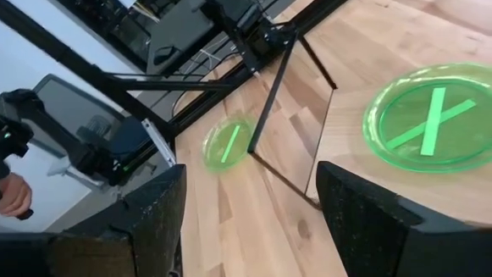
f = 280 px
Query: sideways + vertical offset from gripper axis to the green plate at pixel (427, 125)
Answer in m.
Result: 0.240 metres right / 0.062 metres down.
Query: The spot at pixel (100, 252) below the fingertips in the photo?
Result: Yes.
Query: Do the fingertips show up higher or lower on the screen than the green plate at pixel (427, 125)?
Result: Lower.
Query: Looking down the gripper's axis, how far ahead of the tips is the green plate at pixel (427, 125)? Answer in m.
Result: 0.224 metres.
